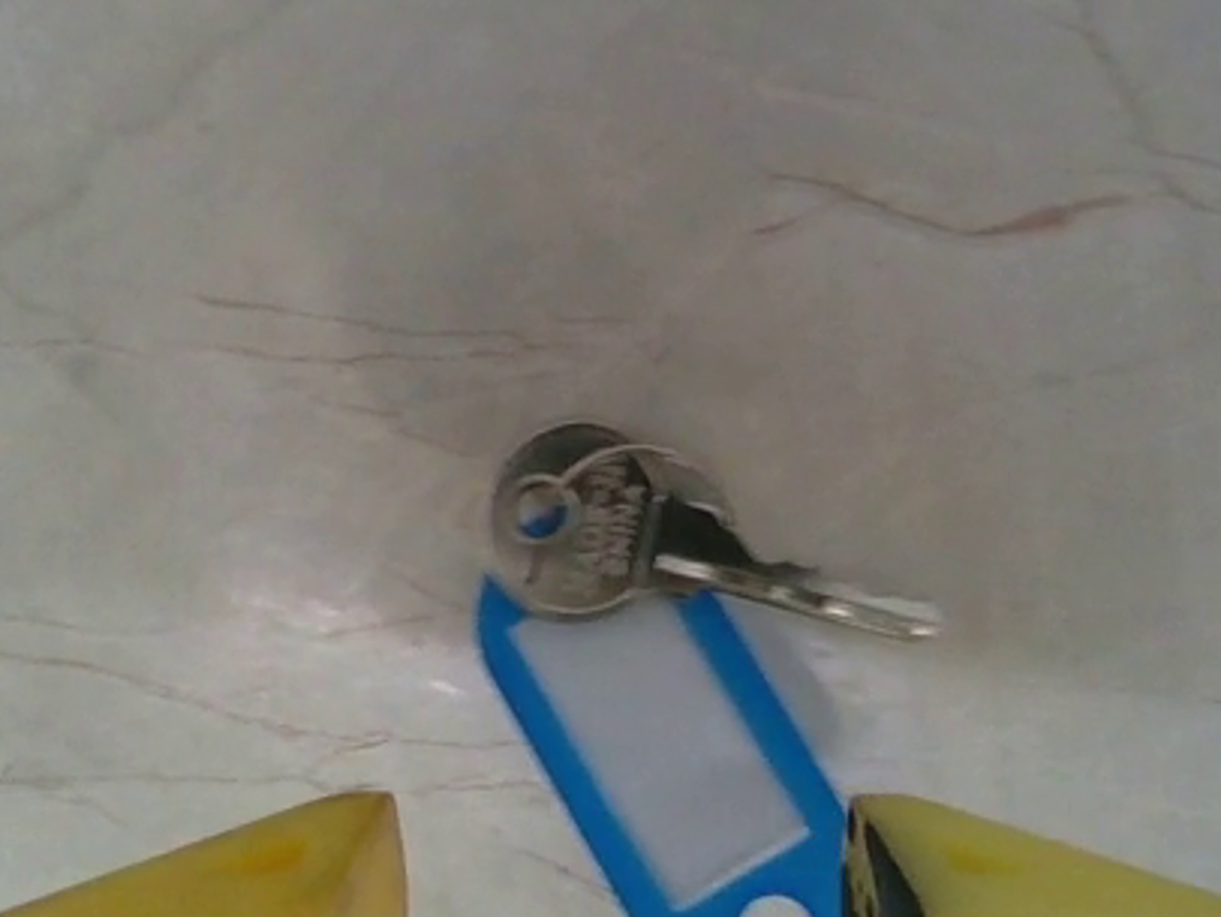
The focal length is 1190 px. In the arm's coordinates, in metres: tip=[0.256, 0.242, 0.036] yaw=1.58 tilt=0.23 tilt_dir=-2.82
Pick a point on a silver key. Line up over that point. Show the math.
Silver key: at (612, 533)
Going straight down, the gripper lands at: (632, 756)
Gap right in the image ≈ -0.002 m
Gap up in the image ≈ 0.019 m
Image right, in the arm's axes = (cos(yaw), sin(yaw)) = (cos(1.58), sin(1.58)) = (-0.009, 1.000)
Image up, in the arm's axes = (-sin(yaw), cos(yaw)) = (-1.000, -0.009)
Move = gap right * image right + gap up * image up = -0.002 * (-0.009, 1.000) + 0.019 * (-1.000, -0.009) = (-0.019, -0.002) m
Target = tip + move = (0.256, 0.242) + (-0.019, -0.002) = (0.237, 0.240) m
Distance to move = sqrt((-0.019)^2 + (-0.002)^2) = 0.019 m
Already lined up (within 0.02 m)? 0.019 < 0.02, so yes
